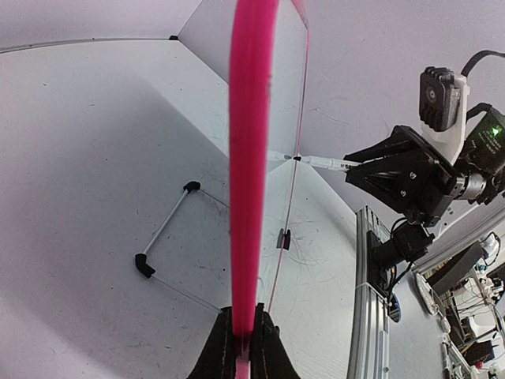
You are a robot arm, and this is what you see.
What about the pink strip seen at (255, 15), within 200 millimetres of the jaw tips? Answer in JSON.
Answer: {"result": true}
